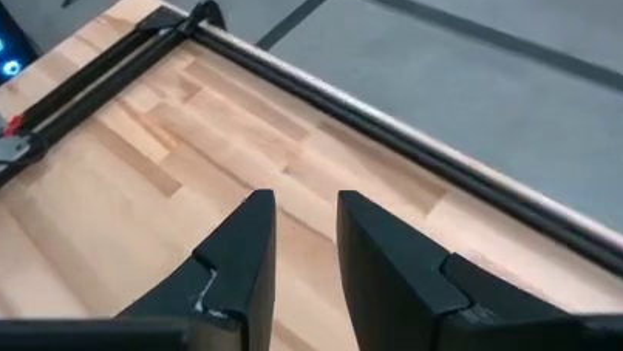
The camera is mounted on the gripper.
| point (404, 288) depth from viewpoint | 71 mm |
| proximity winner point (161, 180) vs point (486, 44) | point (161, 180) |
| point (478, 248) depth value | 523 mm |
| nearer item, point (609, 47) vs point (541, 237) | point (541, 237) |
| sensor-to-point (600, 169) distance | 1564 mm |
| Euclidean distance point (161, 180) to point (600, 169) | 1409 mm |
